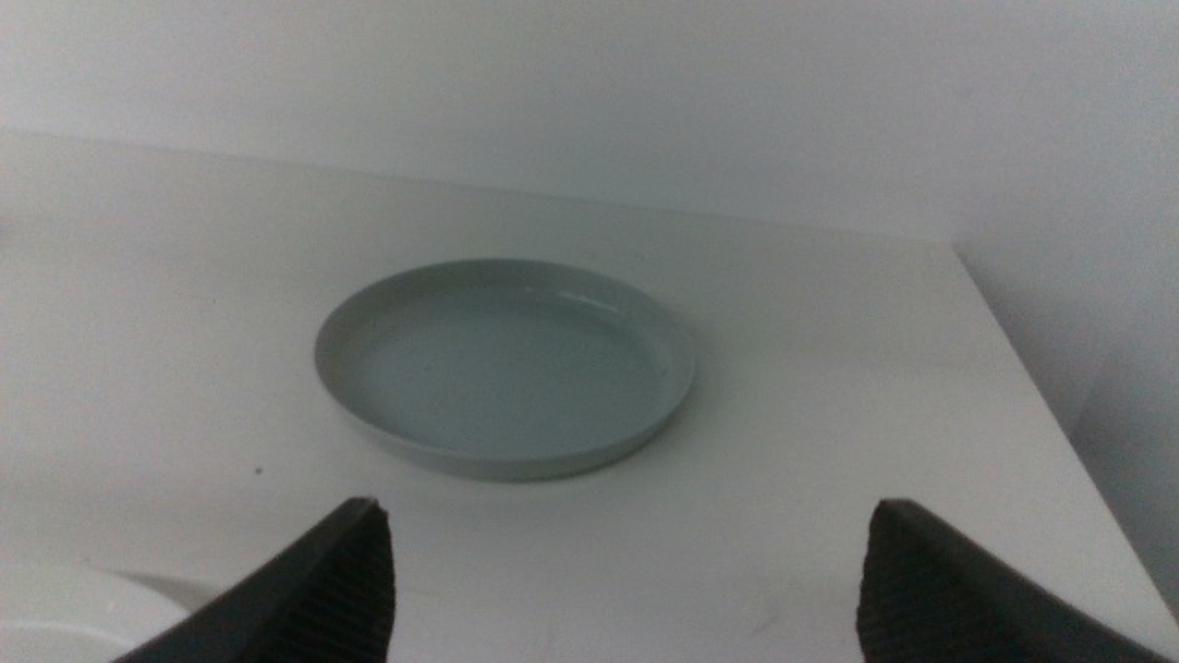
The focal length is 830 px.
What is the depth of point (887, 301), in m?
0.55
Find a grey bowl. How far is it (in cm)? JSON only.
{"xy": [509, 365], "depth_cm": 43.9}
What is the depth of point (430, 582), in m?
0.31
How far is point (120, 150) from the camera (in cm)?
63.5
